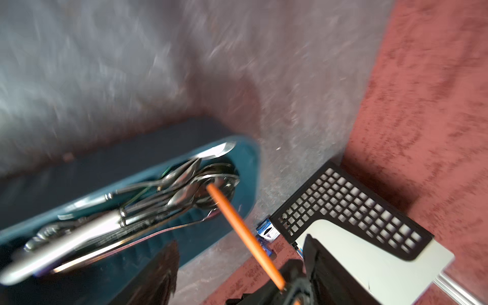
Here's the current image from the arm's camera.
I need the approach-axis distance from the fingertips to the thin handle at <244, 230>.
Something like 3.1 cm.

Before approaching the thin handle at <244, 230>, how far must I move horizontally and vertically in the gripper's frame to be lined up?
Go 0.2 cm to the right and 2.4 cm down.

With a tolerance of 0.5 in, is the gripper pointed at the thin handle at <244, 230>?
no

